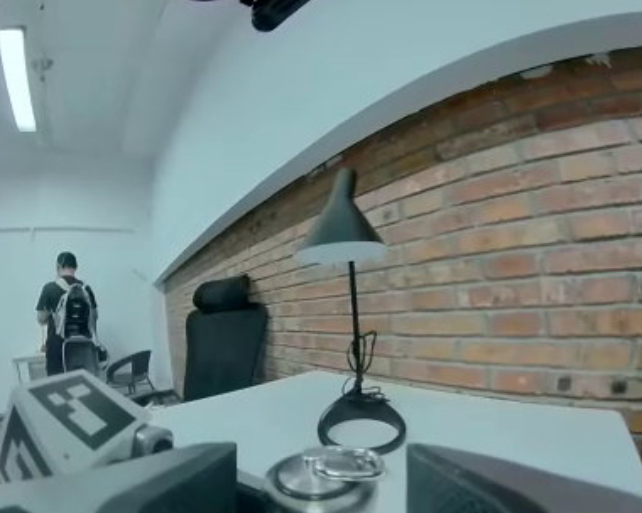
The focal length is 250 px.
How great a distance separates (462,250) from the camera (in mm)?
542

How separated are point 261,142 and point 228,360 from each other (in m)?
0.92

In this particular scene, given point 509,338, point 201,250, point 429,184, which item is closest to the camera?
point 509,338

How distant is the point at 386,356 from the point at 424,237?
0.33 meters

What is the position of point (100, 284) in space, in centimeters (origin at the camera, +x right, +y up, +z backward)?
(-272.6, -20.6, -257.2)

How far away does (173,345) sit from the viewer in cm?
261.0

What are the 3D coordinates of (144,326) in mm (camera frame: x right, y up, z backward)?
(-2300, -813, -2813)

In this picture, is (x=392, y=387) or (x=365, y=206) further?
(x=365, y=206)

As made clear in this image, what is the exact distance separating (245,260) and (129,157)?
3.37m

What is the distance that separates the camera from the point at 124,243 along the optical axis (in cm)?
291.0

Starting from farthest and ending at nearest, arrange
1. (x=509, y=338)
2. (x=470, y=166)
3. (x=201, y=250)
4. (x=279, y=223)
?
(x=201, y=250) → (x=279, y=223) → (x=470, y=166) → (x=509, y=338)

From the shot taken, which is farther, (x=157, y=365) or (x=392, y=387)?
(x=157, y=365)

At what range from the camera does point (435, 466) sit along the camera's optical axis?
0.203 ft

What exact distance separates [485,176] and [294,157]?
0.53m

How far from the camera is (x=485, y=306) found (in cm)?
48.7

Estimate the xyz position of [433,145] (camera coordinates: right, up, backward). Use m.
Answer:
(0.276, 0.284, -0.617)

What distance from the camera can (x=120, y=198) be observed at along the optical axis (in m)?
3.00

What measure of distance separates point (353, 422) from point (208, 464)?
0.41 metres

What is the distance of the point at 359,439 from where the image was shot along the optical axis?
1.077 feet

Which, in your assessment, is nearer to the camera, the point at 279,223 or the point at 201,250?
the point at 279,223

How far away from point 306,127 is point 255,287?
2.367 ft

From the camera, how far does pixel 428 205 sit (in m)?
0.61

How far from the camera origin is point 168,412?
44.3 cm
